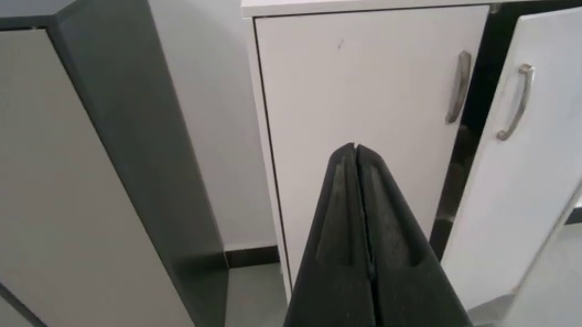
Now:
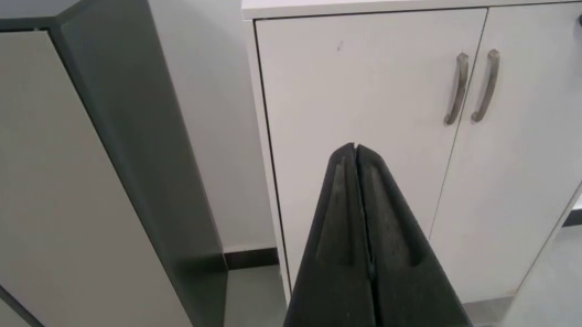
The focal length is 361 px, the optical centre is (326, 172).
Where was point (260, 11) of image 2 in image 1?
[260, 9]
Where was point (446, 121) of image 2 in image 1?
[448, 120]
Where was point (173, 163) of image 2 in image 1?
[173, 162]
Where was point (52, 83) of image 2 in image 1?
[50, 82]
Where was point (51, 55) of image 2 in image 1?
[49, 54]
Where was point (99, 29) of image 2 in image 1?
[98, 27]
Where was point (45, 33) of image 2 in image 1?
[43, 32]
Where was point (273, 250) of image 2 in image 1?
[274, 248]
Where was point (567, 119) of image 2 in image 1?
[569, 117]
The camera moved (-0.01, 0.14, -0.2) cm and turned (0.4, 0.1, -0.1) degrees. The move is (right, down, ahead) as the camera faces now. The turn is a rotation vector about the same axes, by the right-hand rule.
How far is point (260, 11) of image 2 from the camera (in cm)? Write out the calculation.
Same point in image 1: (260, 9)
Lens distortion: small
With the camera's turn undone = (260, 9) rotated by (-0.4, -0.1, 0.1) degrees = (260, 12)
Shift in y = 12 − 11 = 1 px, too small to triangulate
Depth ≈ 30.1 cm
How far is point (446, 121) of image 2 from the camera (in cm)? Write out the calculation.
Same point in image 1: (448, 120)
Lens distortion: small
With the camera's turn undone = (448, 120) rotated by (-0.4, -0.1, 0.1) degrees = (447, 123)
Shift in y = 123 − 121 = 2 px, too small to triangulate
Depth ≈ 38.8 cm
